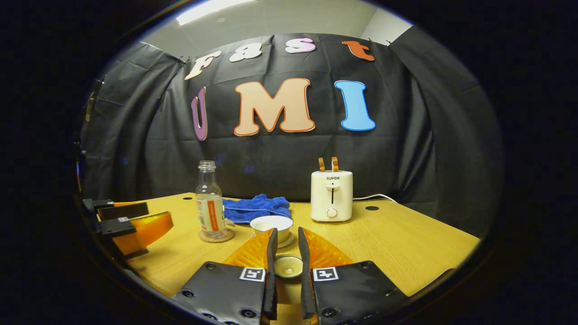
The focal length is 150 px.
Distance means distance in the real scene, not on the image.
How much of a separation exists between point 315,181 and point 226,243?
307 millimetres

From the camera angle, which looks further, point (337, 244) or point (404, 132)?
point (404, 132)

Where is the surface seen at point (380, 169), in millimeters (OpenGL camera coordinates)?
(412, -16, -561)

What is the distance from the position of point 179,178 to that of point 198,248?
2.437 ft

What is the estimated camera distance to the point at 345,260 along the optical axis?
7.5 cm

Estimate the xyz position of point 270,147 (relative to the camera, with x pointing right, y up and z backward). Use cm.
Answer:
(-8.6, 9.7, -63.6)

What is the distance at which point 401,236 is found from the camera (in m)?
0.23

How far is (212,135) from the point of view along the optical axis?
662 mm

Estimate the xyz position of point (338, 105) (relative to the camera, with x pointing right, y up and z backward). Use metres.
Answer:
(0.224, 0.315, -0.580)

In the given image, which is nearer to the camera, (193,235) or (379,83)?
(193,235)

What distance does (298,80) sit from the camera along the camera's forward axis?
0.59 meters

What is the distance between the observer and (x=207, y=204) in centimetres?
26.1

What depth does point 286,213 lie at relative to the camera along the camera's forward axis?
43.0cm

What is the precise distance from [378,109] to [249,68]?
28.95 inches

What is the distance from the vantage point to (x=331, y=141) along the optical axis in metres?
0.60

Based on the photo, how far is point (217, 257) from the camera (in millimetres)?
199

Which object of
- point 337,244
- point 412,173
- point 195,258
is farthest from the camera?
point 412,173

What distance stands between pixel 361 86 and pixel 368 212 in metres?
0.66

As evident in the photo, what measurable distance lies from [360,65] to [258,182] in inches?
36.21

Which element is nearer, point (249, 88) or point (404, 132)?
point (404, 132)

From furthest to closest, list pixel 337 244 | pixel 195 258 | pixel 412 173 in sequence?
1. pixel 412 173
2. pixel 337 244
3. pixel 195 258

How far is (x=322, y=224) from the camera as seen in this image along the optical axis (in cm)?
39.2

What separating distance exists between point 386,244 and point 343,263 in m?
0.25
